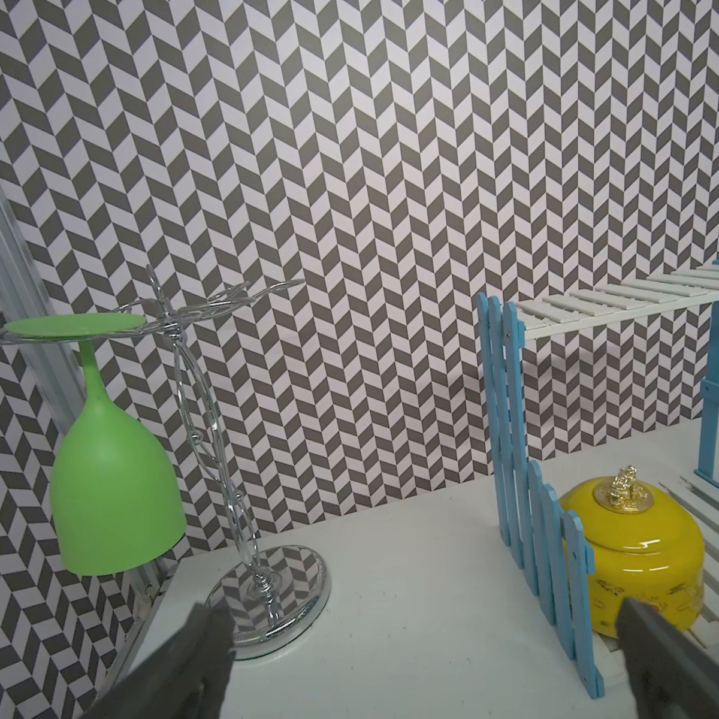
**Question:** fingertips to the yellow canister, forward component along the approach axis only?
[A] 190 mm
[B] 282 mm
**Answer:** A

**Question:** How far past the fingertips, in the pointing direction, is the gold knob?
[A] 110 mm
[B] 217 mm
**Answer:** B

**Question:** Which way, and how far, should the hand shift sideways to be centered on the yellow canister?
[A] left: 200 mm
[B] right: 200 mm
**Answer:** B

